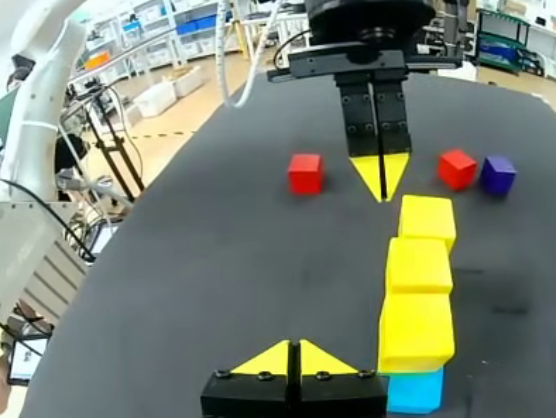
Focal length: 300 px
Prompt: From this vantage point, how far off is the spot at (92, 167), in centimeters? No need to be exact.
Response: 229

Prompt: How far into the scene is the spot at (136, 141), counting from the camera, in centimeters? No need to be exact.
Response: 242

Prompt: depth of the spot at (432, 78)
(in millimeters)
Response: 516

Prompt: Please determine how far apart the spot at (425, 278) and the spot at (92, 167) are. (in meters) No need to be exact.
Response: 2.81

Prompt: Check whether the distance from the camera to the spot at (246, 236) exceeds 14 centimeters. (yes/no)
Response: yes

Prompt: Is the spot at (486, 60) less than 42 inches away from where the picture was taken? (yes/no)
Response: no

